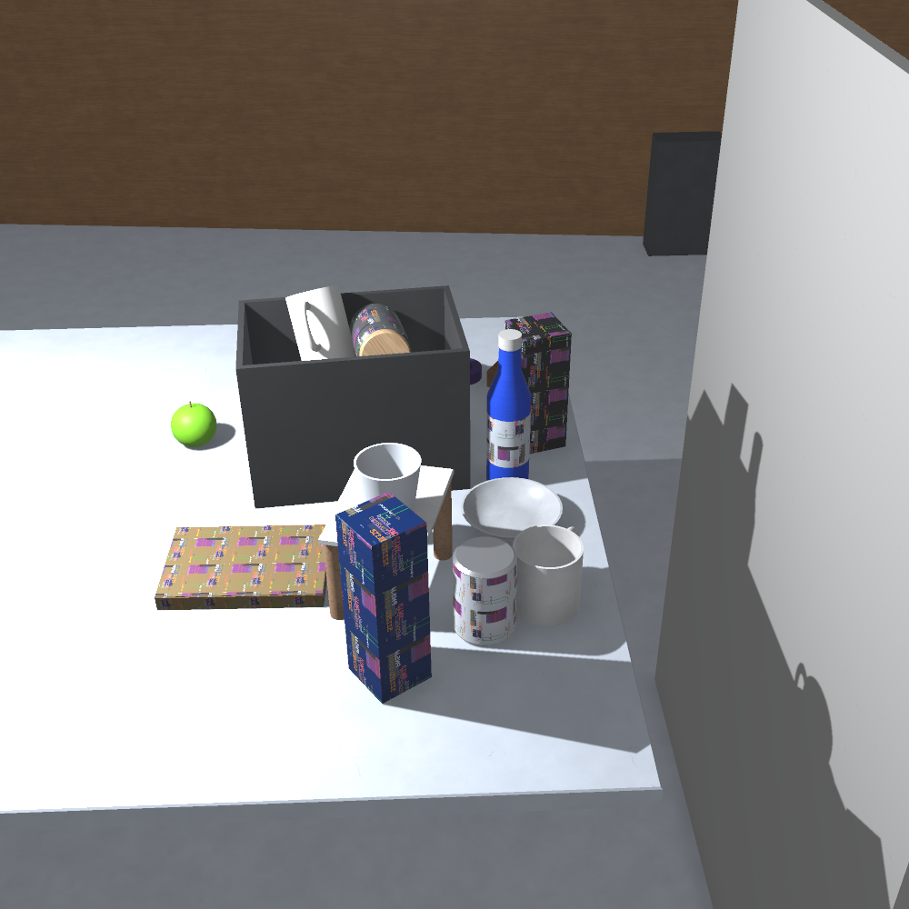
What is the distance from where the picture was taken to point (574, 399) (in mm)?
3579

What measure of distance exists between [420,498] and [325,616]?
0.184 metres

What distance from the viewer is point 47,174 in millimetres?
4731

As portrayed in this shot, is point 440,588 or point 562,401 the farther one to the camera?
point 562,401

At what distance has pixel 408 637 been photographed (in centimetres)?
119.9

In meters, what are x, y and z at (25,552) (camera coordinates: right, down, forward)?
(-0.561, 0.128, 1.454)

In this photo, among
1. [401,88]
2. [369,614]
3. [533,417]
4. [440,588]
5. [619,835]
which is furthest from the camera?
[401,88]

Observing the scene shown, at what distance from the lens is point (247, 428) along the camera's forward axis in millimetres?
1456

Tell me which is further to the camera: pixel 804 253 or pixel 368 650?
pixel 804 253

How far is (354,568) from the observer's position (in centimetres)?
115.3

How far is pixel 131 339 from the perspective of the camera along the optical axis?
1.947m

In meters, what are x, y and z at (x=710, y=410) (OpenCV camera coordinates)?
(0.454, -0.078, 1.970)

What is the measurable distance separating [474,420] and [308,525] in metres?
0.366

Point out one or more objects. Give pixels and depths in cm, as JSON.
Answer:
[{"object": "box", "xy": [385, 594], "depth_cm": 114.5}, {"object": "jar", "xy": [378, 332], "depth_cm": 145.6}]

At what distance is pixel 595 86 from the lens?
4.354 meters

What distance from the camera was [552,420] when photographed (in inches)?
63.47

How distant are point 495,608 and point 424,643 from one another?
0.096m

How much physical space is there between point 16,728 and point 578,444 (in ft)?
2.814
